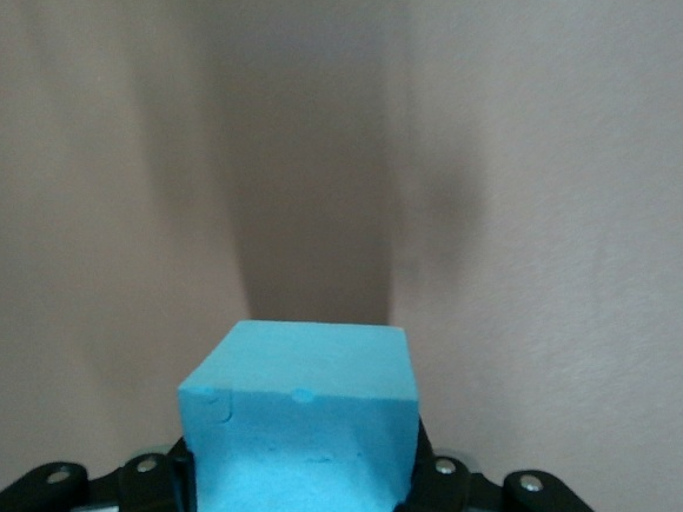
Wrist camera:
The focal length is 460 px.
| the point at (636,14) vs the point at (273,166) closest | point at (636,14) |
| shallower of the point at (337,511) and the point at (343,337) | point at (337,511) |
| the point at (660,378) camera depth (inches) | 7.0 |
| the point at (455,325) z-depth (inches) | 7.7 |
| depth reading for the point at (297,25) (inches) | 7.2 |
